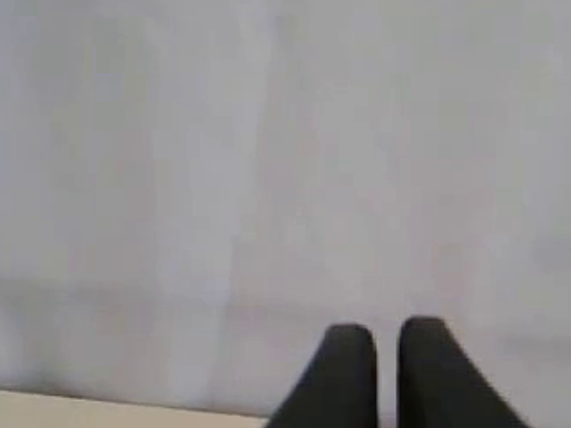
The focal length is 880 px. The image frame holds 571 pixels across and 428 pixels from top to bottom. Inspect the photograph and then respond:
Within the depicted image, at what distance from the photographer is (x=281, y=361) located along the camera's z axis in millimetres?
852

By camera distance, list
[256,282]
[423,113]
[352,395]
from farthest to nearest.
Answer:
[256,282], [423,113], [352,395]

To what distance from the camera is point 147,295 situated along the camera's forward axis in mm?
846

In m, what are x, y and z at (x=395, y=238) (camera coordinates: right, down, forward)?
(0.100, 0.022, 0.797)

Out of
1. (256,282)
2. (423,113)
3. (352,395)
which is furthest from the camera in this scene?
(256,282)

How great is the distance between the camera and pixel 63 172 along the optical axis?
81.6cm

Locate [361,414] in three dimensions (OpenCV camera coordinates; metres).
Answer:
(0.008, 0.021, 0.091)

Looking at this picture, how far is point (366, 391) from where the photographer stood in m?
0.10

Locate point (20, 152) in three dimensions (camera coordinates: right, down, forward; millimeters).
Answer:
(-238, -56, 814)

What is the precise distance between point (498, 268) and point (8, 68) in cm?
47.1

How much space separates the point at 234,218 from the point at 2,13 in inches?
10.46

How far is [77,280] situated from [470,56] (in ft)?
1.38

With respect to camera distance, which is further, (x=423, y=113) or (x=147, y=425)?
(x=147, y=425)

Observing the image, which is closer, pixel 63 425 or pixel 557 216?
pixel 557 216

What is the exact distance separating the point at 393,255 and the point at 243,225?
14.0 centimetres

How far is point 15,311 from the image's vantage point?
86.9 cm

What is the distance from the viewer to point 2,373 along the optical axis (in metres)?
0.89

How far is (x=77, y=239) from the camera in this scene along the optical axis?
0.84 m

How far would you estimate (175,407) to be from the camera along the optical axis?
0.88 metres

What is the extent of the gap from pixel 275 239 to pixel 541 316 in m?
0.26

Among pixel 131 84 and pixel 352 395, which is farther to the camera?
pixel 131 84

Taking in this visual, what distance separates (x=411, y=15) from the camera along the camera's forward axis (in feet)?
2.39

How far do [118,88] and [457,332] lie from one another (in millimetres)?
381
